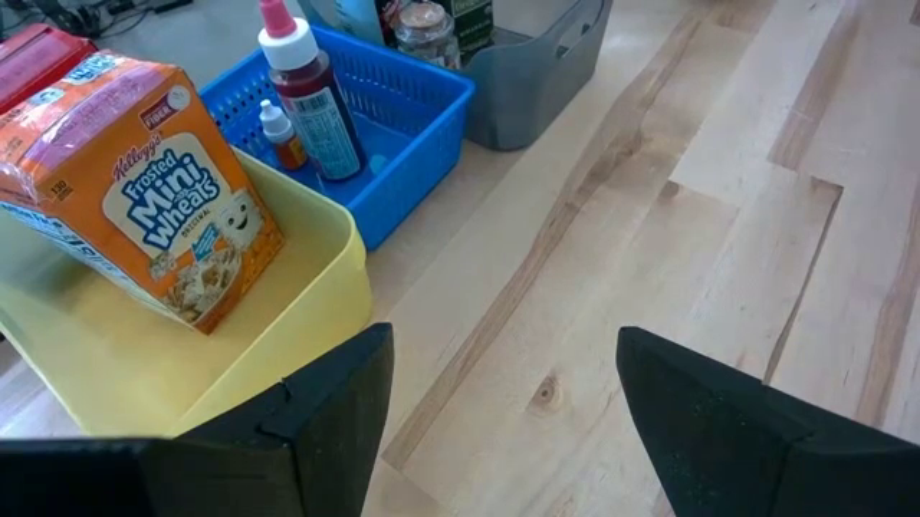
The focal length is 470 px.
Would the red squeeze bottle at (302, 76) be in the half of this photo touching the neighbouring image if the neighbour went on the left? yes
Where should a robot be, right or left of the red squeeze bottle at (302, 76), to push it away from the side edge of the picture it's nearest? left
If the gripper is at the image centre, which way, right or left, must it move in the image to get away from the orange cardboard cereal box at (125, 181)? right
